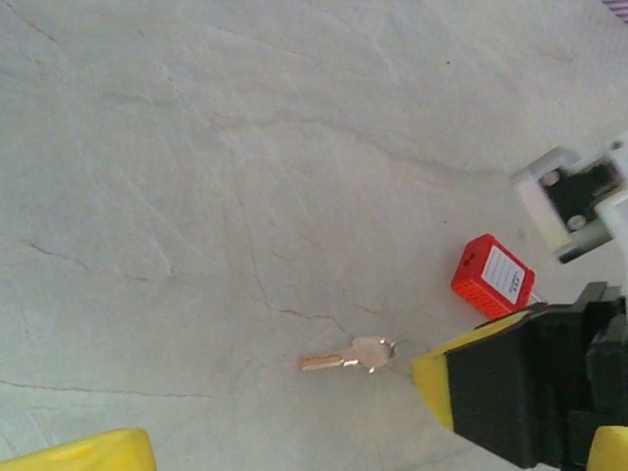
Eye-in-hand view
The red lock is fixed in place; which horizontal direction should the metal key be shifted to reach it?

Right

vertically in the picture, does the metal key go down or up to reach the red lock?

Up

